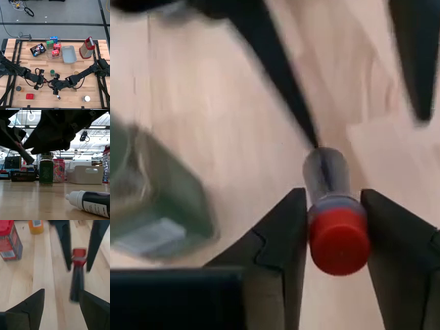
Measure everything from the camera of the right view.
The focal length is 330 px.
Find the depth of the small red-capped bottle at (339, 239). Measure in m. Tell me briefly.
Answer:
The small red-capped bottle at (339, 239) sits 0.083 metres from the camera.
